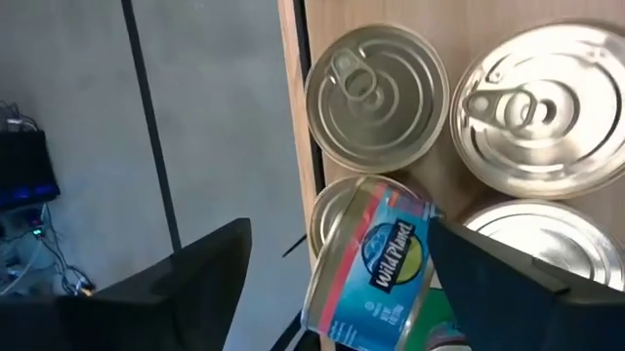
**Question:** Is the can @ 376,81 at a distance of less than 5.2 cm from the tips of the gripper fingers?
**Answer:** no

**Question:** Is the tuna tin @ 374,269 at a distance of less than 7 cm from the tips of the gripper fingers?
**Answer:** yes

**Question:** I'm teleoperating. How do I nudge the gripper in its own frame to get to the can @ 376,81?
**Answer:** right: 2.5 cm, up: 4.6 cm and forward: 9.6 cm

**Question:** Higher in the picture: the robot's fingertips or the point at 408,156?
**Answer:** the point at 408,156

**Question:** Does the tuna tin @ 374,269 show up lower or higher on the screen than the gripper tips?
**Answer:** lower

